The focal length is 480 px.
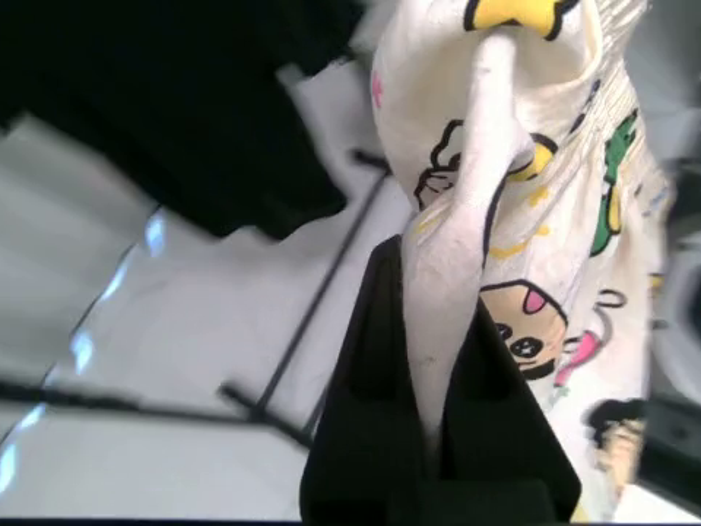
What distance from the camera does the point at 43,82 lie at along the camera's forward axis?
0.563m

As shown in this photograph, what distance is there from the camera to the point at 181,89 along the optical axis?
593 mm

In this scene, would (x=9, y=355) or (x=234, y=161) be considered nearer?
(x=234, y=161)

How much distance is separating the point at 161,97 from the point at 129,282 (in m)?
1.029

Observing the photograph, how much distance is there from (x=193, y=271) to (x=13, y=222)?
45.4 centimetres

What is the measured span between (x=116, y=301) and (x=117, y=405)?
33.77 inches

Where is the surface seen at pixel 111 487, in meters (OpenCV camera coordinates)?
(-0.624, 0.589, 1.249)

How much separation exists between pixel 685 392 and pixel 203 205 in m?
0.725

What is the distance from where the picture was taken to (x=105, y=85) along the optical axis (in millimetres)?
579

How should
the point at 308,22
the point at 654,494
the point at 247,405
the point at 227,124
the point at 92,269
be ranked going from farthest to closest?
the point at 92,269 → the point at 247,405 → the point at 227,124 → the point at 308,22 → the point at 654,494

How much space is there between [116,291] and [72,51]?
109.5 centimetres

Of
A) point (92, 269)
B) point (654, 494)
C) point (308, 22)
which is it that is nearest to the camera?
point (654, 494)

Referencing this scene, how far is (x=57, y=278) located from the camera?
1351 mm

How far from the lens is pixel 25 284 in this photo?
50.36 inches

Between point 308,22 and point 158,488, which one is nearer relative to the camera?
point 308,22

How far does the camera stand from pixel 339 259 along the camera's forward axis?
49.92 inches

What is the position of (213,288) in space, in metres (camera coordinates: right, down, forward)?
(-0.392, 0.075, 1.381)

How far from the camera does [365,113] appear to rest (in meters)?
1.417

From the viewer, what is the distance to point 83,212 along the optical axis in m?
1.324

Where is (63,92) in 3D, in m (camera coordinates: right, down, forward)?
(-0.346, -0.205, 0.580)

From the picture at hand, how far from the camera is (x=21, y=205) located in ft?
3.901

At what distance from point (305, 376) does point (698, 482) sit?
0.967 meters
